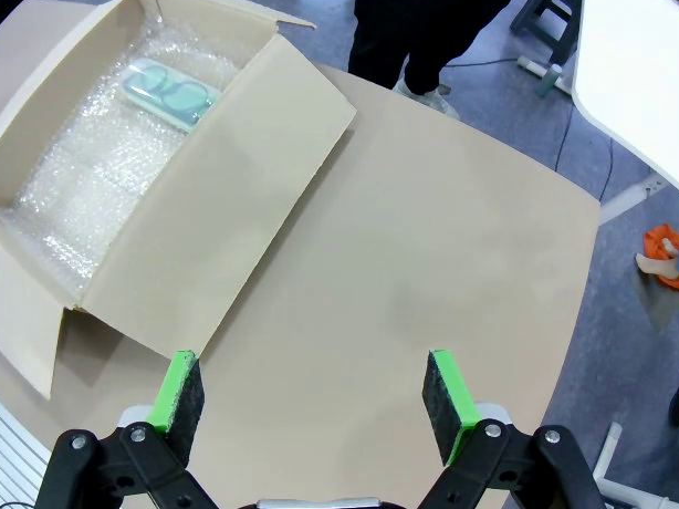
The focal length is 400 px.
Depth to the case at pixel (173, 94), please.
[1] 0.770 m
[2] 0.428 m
[2] 0.428 m
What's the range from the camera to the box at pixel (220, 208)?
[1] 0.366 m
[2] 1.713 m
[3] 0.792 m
[1] 0.366 m
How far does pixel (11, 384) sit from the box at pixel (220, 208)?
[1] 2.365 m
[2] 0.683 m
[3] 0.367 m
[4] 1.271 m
[3] 0.367 m
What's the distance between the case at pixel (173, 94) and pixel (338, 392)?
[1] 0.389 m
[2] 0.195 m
[1] 0.389 m
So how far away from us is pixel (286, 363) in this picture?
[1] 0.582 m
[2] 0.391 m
[2] 0.391 m
